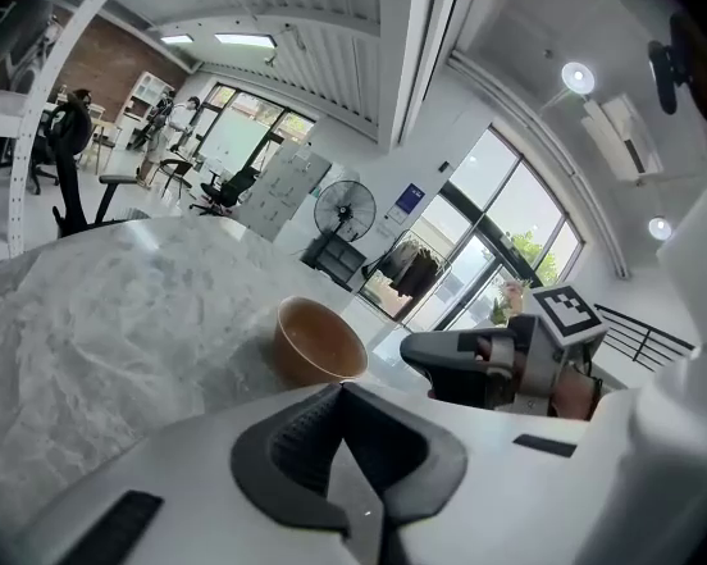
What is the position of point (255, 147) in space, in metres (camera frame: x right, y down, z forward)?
(-1.992, -2.844, 3.311)

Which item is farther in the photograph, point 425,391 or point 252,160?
point 252,160

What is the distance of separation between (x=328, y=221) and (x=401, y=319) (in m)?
2.350

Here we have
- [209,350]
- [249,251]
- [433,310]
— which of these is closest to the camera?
[209,350]

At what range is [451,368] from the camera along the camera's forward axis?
15.8 centimetres

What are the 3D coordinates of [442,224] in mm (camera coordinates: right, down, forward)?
(1645, -1067, 3376)

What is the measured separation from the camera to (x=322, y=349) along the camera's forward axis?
248mm

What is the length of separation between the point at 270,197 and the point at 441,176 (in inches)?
113.35

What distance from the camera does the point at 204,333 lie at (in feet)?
0.497

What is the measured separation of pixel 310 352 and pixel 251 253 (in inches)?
9.98

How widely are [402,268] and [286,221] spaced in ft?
6.539

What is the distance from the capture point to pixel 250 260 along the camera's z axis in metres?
0.338

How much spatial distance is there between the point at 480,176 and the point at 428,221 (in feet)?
4.760

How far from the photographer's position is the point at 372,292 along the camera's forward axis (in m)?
3.717

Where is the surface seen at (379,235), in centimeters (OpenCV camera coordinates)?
(44.7, -80.2, 323.0)

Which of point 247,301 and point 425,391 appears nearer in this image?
point 247,301

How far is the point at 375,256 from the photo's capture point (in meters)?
3.297

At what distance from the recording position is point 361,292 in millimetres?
3705

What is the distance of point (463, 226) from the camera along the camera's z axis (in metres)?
3.368

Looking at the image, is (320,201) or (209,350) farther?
(320,201)

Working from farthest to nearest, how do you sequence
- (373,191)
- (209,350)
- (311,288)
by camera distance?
(373,191), (311,288), (209,350)

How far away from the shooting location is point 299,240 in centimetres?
281.5

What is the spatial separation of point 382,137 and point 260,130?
8.704 ft
